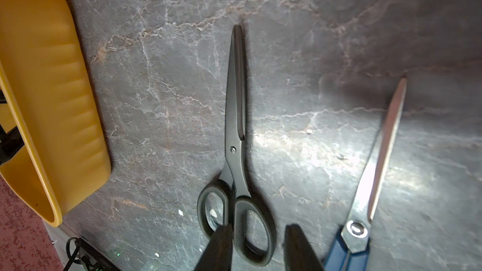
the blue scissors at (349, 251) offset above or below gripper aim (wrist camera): down by 1.9 in
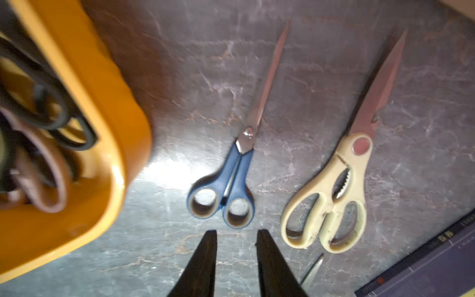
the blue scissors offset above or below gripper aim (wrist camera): up by 0.4 in
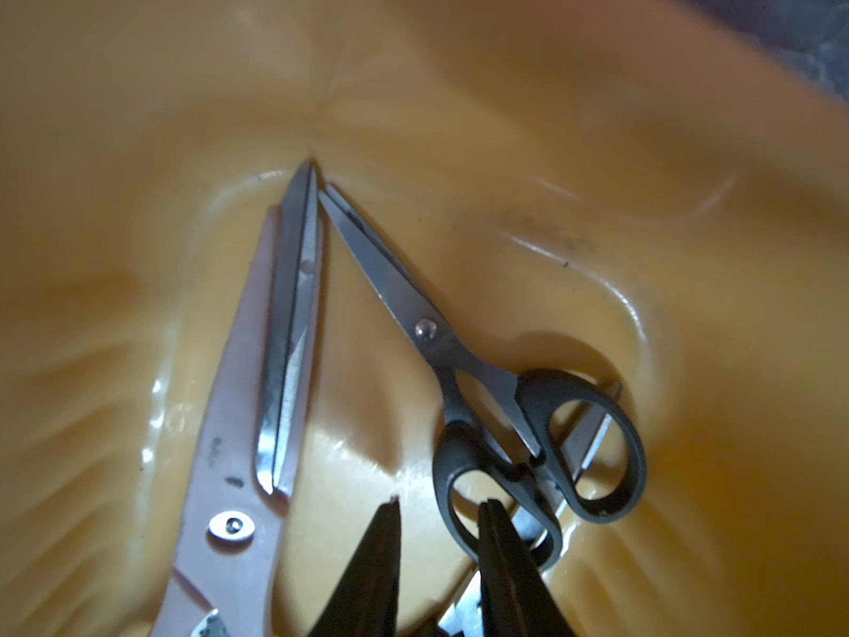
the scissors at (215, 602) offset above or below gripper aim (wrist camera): down by 0.8 in
